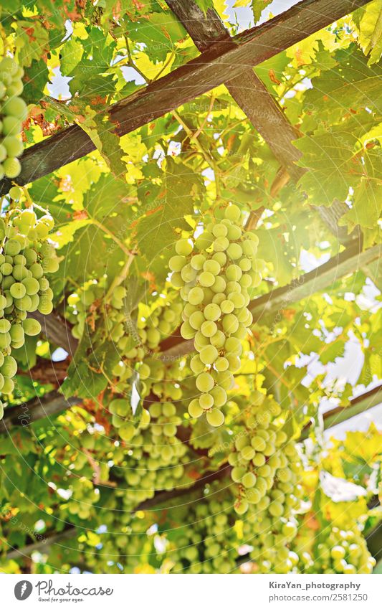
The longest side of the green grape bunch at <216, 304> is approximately 9.0 in.
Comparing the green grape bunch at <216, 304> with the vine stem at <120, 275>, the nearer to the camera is the green grape bunch.
